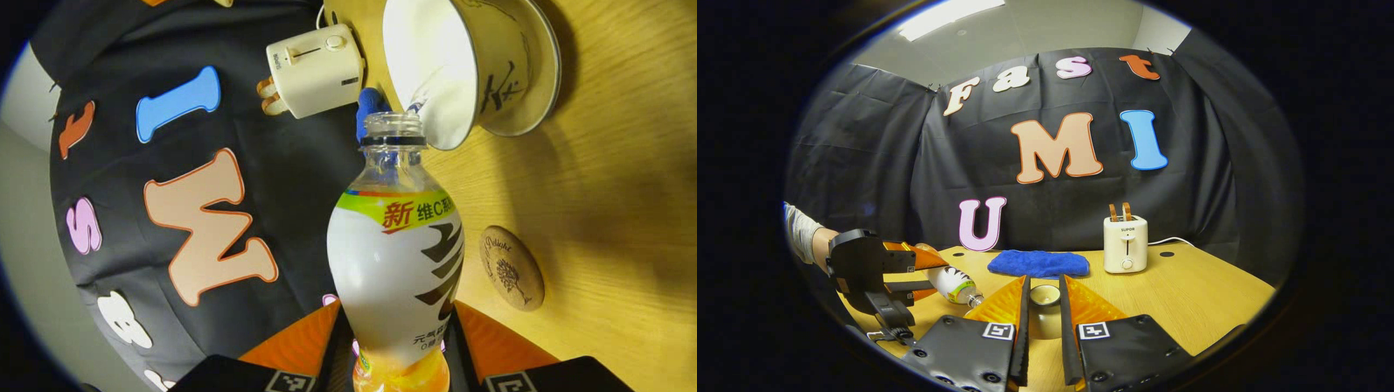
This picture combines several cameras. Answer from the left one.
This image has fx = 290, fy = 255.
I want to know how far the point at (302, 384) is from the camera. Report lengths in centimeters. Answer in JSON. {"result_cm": 6.6}
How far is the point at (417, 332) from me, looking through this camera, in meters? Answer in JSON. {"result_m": 0.099}
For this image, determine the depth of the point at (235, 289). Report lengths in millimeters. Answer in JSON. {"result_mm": 606}
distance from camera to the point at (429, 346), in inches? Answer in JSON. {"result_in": 4.1}
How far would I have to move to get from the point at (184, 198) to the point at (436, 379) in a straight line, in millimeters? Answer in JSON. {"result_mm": 684}
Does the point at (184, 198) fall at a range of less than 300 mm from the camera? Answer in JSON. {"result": false}
